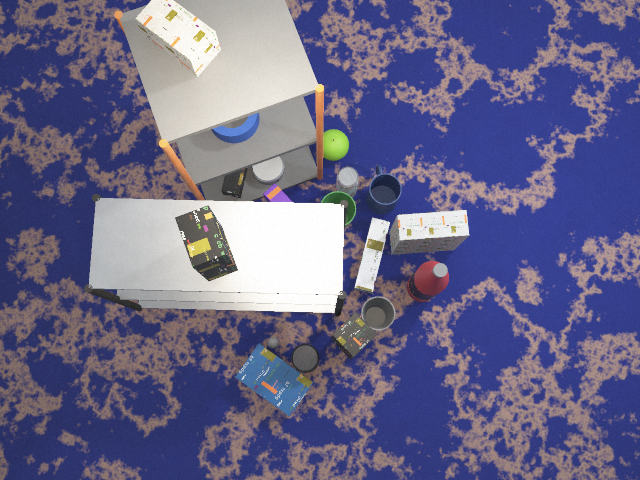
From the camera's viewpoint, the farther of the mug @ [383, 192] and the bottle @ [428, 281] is the mug.
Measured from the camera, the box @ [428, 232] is 170 centimeters away.
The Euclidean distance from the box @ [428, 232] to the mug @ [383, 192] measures 26 centimeters.
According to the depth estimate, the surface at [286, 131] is 163 centimeters from the camera.
